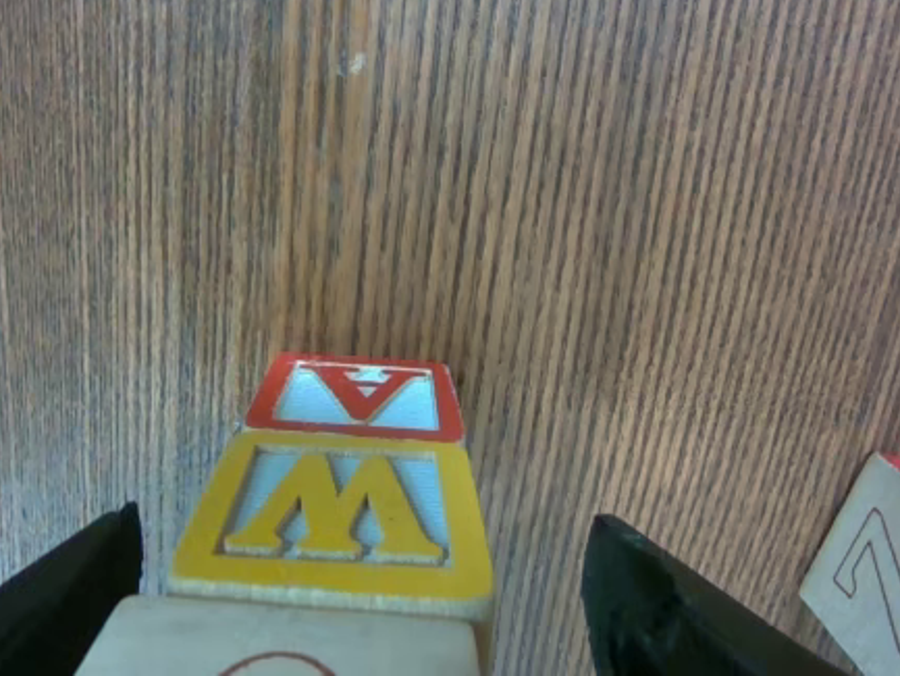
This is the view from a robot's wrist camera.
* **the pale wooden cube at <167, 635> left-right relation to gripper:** Left.
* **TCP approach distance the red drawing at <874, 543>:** 1.2 cm.
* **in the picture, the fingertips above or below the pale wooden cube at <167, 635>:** Above.
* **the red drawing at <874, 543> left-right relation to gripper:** Right.
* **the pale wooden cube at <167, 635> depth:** 5.4 cm.
